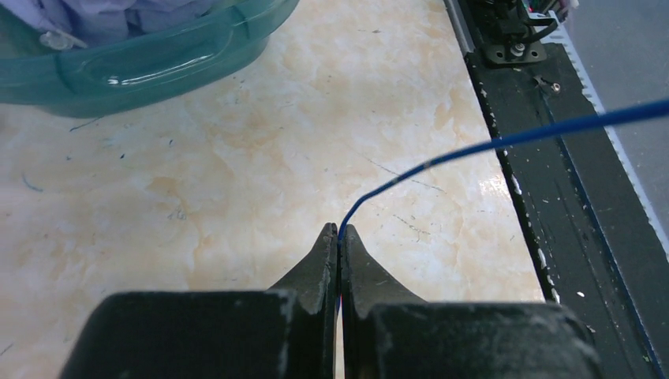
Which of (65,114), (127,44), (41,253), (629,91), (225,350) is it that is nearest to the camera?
(225,350)

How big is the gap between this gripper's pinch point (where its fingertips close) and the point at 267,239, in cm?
11.0

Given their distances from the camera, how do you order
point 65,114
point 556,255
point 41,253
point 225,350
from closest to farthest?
1. point 225,350
2. point 41,253
3. point 65,114
4. point 556,255

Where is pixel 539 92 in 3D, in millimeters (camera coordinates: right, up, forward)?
(198, 96, 335)

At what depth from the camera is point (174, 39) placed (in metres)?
0.196

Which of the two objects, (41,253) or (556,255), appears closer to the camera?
(41,253)

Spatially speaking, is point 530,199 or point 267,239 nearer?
point 267,239

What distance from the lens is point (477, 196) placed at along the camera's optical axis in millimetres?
287

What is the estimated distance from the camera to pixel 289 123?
0.923 ft

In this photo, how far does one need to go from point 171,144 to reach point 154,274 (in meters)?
0.096

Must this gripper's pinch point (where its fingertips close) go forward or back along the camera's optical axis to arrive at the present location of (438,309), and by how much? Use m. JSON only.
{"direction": "back", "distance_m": 0.116}

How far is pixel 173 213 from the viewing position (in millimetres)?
241

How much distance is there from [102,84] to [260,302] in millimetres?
208

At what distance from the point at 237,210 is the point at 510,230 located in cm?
22.0

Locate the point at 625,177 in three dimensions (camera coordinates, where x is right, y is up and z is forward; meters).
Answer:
(0.264, 0.011, 0.312)

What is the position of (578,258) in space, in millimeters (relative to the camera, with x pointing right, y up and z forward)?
(198, -57, 280)

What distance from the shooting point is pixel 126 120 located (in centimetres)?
25.9

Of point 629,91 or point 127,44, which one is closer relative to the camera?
point 127,44

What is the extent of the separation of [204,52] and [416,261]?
8.05 inches

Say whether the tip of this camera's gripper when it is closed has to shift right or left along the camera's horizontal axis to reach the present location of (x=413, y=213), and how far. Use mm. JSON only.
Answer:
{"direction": "right", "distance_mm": 59}

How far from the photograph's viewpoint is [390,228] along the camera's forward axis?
0.264m

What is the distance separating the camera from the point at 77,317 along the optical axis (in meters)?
0.209

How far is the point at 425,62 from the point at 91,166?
296 mm

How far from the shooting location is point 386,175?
280mm

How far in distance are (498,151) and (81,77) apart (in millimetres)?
311

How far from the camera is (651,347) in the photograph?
0.850 feet

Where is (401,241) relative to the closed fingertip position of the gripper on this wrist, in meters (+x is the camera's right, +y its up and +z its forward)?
(0.047, -0.020, 0.112)
